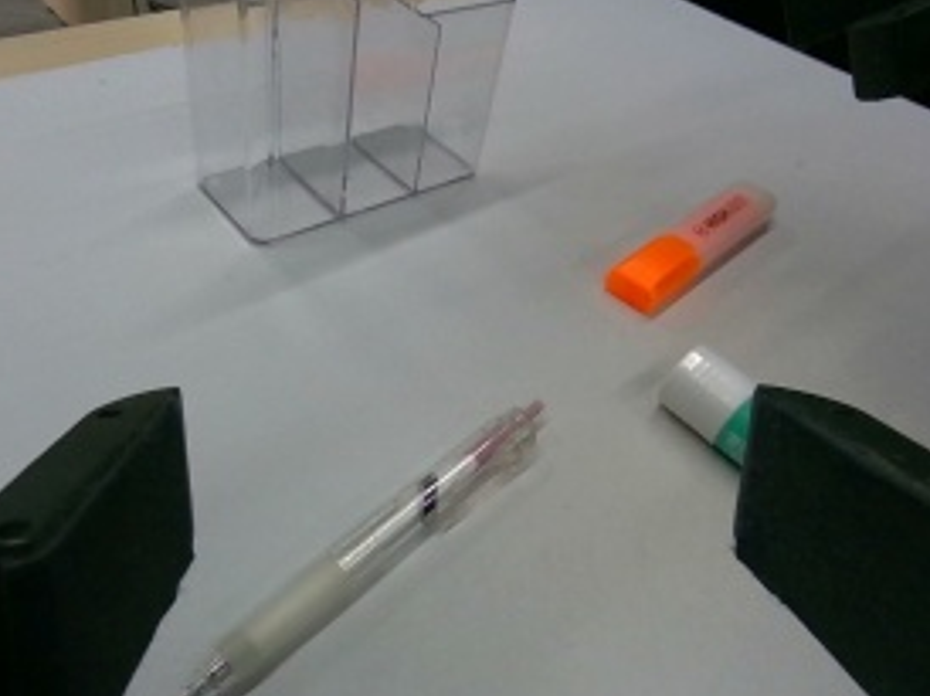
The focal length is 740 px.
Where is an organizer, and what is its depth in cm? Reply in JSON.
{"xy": [344, 59], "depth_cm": 27.2}
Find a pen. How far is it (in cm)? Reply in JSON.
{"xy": [425, 507], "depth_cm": 22.6}
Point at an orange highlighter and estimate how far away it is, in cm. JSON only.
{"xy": [680, 256], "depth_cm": 32.1}
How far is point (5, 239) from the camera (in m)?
0.30
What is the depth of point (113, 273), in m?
0.29
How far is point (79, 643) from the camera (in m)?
0.07
